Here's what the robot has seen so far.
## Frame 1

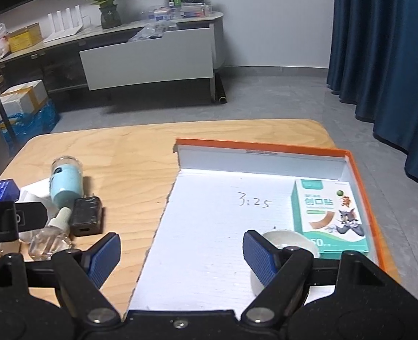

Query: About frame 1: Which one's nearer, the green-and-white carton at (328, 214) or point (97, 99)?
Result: Looks like the green-and-white carton at (328, 214).
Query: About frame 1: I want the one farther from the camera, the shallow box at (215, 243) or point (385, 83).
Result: I think point (385, 83).
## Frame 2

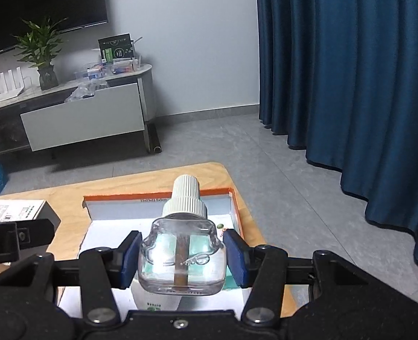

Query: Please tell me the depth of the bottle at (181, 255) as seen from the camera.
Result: I'd say 11.6 cm.
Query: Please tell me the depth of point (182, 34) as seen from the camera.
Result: I'd say 147.5 cm.
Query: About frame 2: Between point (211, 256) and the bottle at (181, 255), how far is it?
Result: Just about 1.3 cm.
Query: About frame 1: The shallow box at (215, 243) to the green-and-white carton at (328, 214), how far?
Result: The distance is about 12.1 cm.
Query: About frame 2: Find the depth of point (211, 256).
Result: Roughly 11.8 cm.
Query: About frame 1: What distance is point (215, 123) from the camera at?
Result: Close to 46.5 cm.
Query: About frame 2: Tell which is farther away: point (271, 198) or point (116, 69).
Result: point (116, 69)
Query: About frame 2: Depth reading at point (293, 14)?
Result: The camera is 107.5 cm from point (293, 14).
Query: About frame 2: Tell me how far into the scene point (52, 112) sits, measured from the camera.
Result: I'd estimate 108.0 cm.
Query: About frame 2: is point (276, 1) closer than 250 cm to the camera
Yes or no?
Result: yes
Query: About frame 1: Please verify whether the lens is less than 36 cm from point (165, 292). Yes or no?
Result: yes
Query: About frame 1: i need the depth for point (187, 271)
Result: Approximately 24.9 cm.
